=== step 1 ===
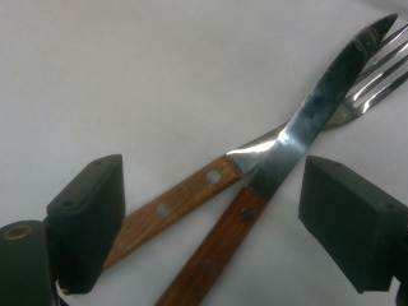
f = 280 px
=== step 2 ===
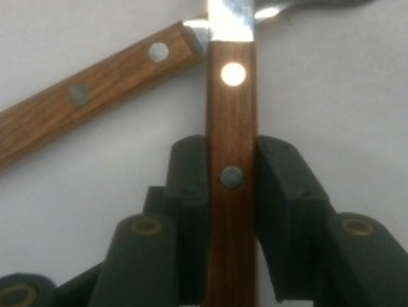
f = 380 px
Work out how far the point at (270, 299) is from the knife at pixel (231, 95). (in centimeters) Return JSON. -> {"answer_cm": 5.8}
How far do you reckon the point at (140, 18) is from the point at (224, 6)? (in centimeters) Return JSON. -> {"answer_cm": 4.2}
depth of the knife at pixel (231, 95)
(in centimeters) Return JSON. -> {"answer_cm": 8.7}
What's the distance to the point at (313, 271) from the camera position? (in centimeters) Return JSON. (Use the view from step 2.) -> {"answer_cm": 7.2}
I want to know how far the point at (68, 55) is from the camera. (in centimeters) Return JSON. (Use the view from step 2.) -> {"answer_cm": 12.2}
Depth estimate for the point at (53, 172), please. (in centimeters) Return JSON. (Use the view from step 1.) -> {"answer_cm": 14.6}
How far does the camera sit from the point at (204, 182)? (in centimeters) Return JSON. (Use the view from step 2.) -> {"answer_cm": 7.6}
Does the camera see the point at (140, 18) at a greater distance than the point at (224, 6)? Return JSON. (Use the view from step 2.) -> {"answer": true}
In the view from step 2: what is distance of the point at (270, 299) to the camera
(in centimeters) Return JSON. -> {"answer_cm": 10.5}
